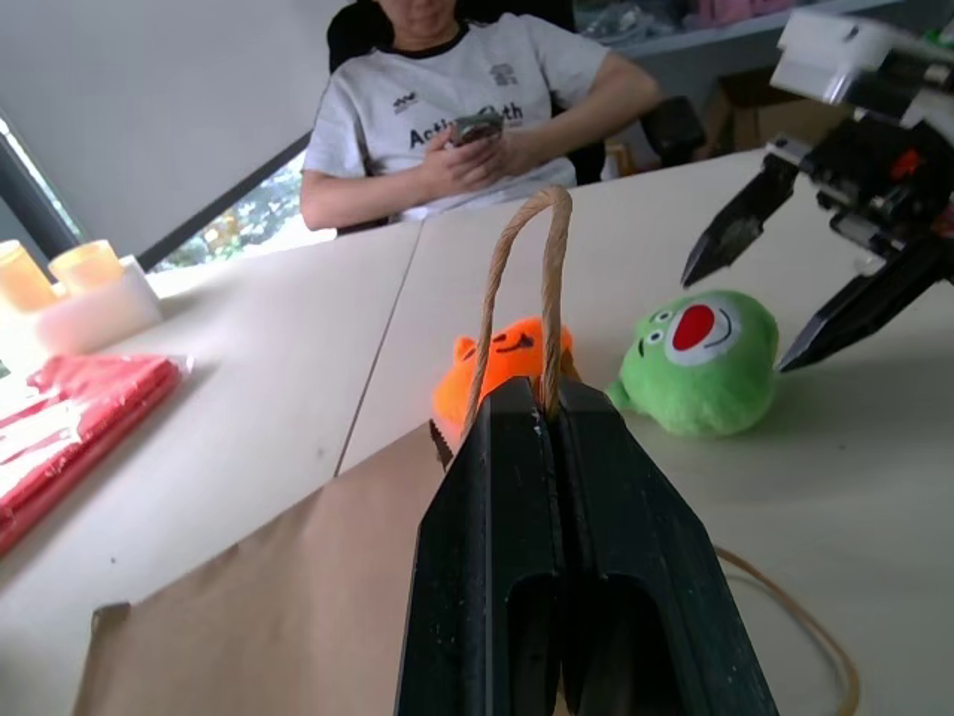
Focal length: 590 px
the green plush toy near [696, 372] span across	3.0 inches
the orange plush toy near [517, 346] ↔ the green plush toy near [696, 372] distance	3.9 inches
camera-to-green plush toy near [696, 372] distance	11.4 inches
